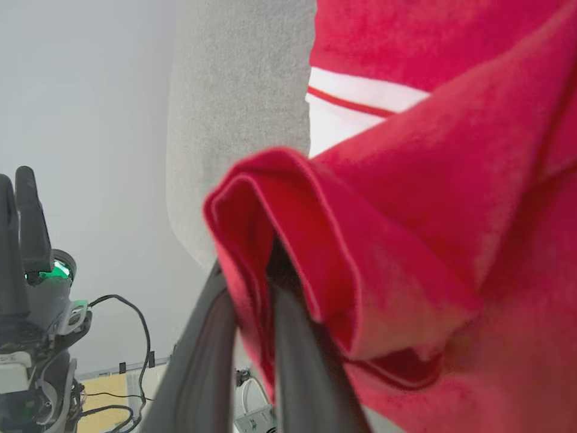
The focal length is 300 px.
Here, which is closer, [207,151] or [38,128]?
[207,151]

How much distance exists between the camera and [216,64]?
29.1cm

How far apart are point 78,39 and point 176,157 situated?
475mm

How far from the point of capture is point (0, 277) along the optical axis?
0.502ft

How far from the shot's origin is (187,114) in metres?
0.374

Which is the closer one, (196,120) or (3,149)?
(196,120)

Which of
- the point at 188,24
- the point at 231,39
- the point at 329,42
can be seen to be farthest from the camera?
the point at 188,24

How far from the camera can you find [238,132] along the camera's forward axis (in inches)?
10.02

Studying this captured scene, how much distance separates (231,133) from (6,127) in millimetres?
679

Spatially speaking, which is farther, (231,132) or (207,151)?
(207,151)

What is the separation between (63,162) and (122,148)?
5.66 inches

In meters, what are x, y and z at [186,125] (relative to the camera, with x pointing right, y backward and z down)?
(-0.137, -0.380, -0.124)

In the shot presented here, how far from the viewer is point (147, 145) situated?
68.3cm

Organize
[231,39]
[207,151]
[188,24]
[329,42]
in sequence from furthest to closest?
[188,24] → [207,151] → [231,39] → [329,42]

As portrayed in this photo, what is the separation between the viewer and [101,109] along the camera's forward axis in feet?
2.124

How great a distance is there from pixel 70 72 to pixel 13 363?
0.705m

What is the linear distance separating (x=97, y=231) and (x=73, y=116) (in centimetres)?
28.9

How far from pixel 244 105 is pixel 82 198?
65.4 cm

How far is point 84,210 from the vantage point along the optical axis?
0.690 metres

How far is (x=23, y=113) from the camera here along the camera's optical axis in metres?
0.592

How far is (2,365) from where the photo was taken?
147 mm

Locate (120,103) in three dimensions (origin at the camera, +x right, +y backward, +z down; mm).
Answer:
(-403, -653, -275)

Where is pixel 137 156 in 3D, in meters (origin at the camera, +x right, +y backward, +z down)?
(-0.381, -0.698, -0.153)
